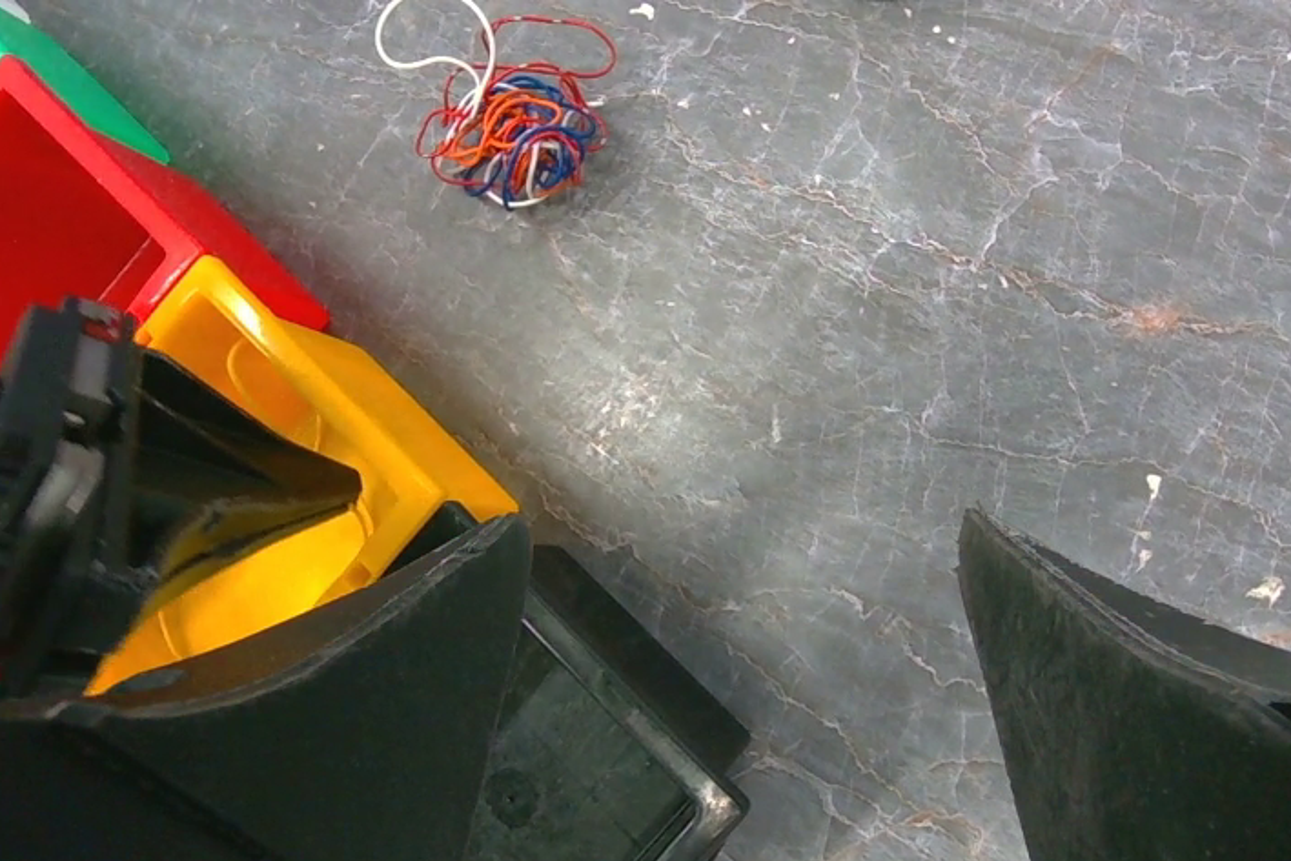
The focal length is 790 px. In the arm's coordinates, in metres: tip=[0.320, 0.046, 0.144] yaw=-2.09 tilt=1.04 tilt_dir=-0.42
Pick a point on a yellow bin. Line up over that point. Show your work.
Yellow bin: at (294, 374)
Going straight down, the gripper lands at: (809, 543)
Gap right in the image ≈ -0.152 m
Gap up in the image ≈ 0.052 m
Image right, in the arm's axes = (cos(yaw), sin(yaw)) = (cos(-2.09), sin(-2.09)) = (-0.496, -0.868)
Image up, in the arm's axes = (-sin(yaw), cos(yaw)) = (0.868, -0.496)
Move = gap right × image right + gap up × image up = -0.152 × (-0.496, -0.868) + 0.052 × (0.868, -0.496) = (0.121, 0.106) m
Goal = tip + move = (0.320, 0.046) + (0.121, 0.106) = (0.441, 0.152) m
Distance to move = √(0.121² + 0.106²) = 0.161 m
Lined up before the move (within 0.02 m)? 0.161 ≥ 0.02, so no
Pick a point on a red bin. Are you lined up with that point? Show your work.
Red bin: at (101, 222)
Going straight down, the gripper lands at: (809, 543)
Gap right in the image ≈ -0.296 m
Gap up in the image ≈ 0.136 m
Image right, in the arm's axes = (cos(yaw), sin(yaw)) = (cos(-2.09), sin(-2.09)) = (-0.496, -0.868)
Image up, in the arm's axes = (-sin(yaw), cos(yaw)) = (0.868, -0.496)
Move = gap right × image right + gap up × image up = -0.296 × (-0.496, -0.868) + 0.136 × (0.868, -0.496) = (0.265, 0.189) m
Goal = tip + move = (0.320, 0.046) + (0.265, 0.189) = (0.585, 0.235) m
Distance to move = √(0.265² + 0.189²) = 0.325 m
Lined up (within 0.02 m)? 0.325 ≥ 0.02, so no
